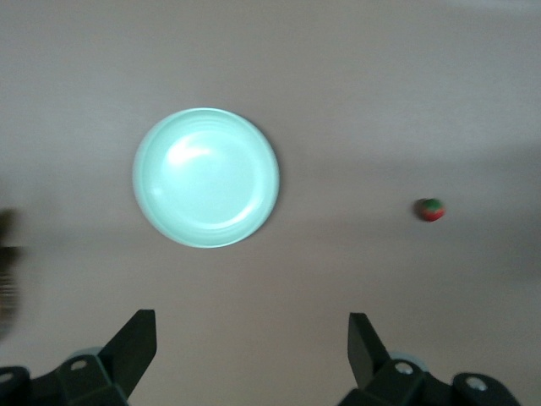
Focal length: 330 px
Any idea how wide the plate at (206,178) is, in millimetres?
209 mm

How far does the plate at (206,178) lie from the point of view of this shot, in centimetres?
48.2 cm

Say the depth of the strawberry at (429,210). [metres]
0.491 m

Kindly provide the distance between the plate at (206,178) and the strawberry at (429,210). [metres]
0.337 m

